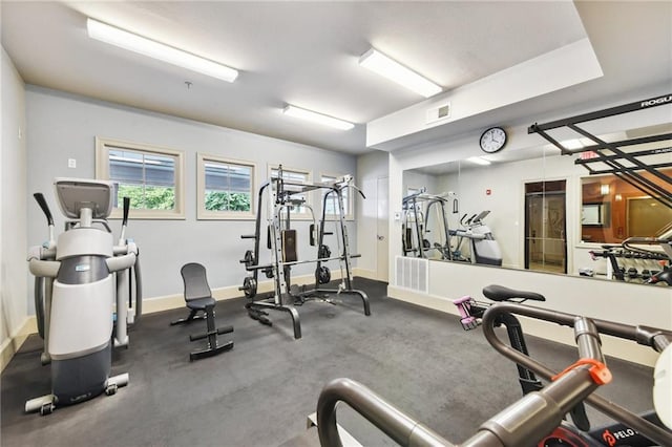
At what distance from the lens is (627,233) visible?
290cm

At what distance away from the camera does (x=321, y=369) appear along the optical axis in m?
2.55

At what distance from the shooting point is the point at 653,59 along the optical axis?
7.40 ft

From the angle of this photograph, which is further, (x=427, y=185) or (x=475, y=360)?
(x=427, y=185)

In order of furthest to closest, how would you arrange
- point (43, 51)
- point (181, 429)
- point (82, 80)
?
point (82, 80) > point (43, 51) > point (181, 429)

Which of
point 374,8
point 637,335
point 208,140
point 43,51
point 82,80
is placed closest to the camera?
point 637,335

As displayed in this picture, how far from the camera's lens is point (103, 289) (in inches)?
86.2

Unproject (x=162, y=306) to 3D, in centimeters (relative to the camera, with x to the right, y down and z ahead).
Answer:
(-271, 130, 422)

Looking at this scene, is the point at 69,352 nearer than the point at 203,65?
Yes

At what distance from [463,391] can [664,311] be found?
216 cm

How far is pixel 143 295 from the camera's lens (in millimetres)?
4102

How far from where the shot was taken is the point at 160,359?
2.76 m

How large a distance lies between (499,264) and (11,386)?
5.28 metres

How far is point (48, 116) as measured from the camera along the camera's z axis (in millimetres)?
3473

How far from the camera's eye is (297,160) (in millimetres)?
5895

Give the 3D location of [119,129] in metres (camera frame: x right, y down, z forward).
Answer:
(-3.16, -1.37, 3.95)

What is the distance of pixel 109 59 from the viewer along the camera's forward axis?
2854 millimetres

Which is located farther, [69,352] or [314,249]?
[314,249]

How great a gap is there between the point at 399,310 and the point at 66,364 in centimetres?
383

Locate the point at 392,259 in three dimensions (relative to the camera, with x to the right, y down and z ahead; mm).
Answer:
(1059, 683, 5102)

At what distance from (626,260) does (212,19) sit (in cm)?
474

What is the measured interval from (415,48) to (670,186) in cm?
281

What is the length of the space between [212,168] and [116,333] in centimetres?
303
